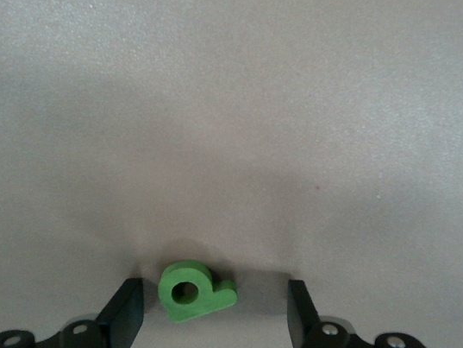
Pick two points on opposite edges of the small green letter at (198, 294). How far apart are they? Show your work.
True span: about 2.5 cm
Endpoints: (188, 261), (204, 314)
Span in the image = sqrt((204 - 188)^2 + (314 - 261)^2) = 55 px
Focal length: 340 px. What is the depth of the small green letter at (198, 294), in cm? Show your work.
Distance = focal length * true span / span in the image = 340 * 2.5 / 55 = 15.5 cm
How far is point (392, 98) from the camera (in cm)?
14.1
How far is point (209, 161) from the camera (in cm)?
14.2
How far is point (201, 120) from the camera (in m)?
0.139
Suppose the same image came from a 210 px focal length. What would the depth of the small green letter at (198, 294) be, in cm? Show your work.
Distance = focal length * true span / span in the image = 210 * 2.5 / 55 = 9.5 cm
